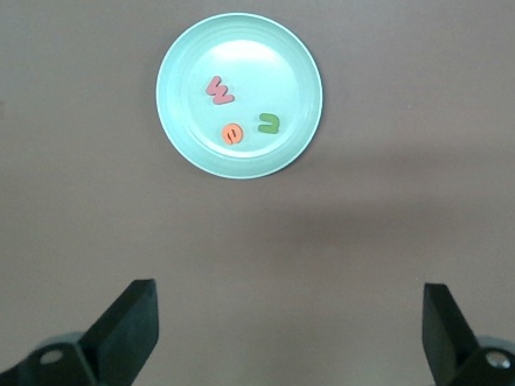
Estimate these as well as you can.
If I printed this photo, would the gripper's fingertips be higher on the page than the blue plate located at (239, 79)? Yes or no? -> No.
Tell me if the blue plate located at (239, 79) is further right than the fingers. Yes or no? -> No
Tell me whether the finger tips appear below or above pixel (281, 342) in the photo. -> The finger tips appear above pixel (281, 342) in the photo.
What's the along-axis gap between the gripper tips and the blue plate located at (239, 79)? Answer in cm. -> Around 40.3 cm forward.
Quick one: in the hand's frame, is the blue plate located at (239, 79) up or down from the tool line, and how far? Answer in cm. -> Shift 7.3 cm up.
